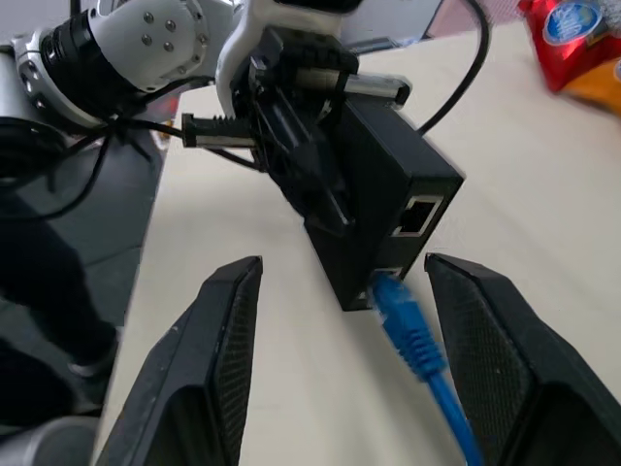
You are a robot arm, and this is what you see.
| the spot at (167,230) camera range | 31.7 cm |
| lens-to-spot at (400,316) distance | 12.7 cm |
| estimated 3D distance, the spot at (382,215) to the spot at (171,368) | 8.1 cm |
